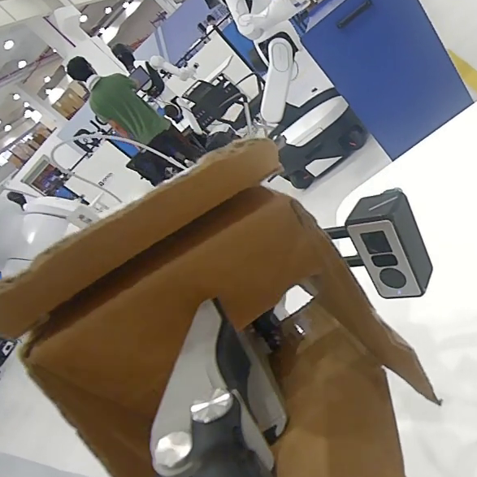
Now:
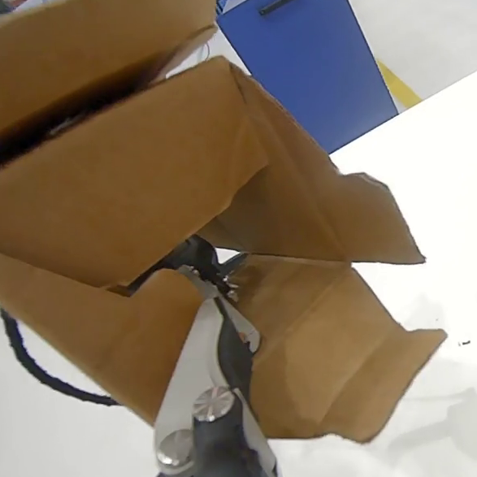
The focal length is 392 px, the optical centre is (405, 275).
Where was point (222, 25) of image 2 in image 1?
[306, 44]
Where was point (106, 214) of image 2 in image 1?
moved
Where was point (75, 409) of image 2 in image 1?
hidden
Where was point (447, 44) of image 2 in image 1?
out of view
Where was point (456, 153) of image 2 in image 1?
out of view
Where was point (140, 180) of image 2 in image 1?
moved
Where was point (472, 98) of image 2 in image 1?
out of view
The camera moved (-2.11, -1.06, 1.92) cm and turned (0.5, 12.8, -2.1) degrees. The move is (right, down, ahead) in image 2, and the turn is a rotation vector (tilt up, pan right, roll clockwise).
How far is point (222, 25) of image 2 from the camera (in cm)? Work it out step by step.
In image 1: (306, 44)
Lens distortion: too large to triangulate
Depth by eye ≈ 120.6 cm
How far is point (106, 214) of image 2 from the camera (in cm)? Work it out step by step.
In image 1: it moved, so can't triangulate
Depth by eye ≈ 9.4 cm
